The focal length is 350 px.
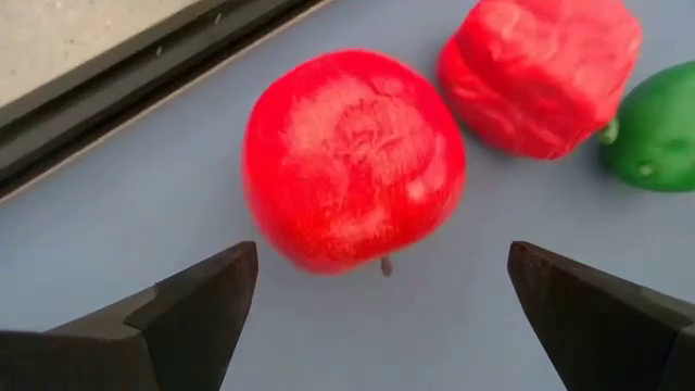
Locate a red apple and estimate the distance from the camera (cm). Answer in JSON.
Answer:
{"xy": [353, 158], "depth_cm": 10.3}

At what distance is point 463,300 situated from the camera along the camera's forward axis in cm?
17.9

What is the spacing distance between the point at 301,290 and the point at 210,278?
0.086m

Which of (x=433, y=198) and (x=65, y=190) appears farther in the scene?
(x=65, y=190)

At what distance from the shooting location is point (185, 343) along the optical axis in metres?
0.070

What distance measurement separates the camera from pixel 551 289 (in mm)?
87

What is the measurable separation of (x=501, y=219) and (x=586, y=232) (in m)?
0.058

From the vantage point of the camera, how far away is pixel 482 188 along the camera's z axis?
0.191 m

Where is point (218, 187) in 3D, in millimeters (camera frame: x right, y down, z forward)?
(-59, -5, 158)

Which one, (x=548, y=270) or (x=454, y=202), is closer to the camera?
(x=548, y=270)

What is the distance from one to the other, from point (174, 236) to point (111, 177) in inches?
1.42

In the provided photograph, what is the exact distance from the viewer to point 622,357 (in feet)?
0.220

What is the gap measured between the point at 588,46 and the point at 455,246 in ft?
0.341

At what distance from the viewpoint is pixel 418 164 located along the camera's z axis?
4.27 inches

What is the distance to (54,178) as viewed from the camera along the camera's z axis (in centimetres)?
14.3

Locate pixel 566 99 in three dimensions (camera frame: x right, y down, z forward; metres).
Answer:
(0.089, -0.041, 0.143)

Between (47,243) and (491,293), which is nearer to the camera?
(47,243)

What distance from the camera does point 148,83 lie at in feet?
0.468
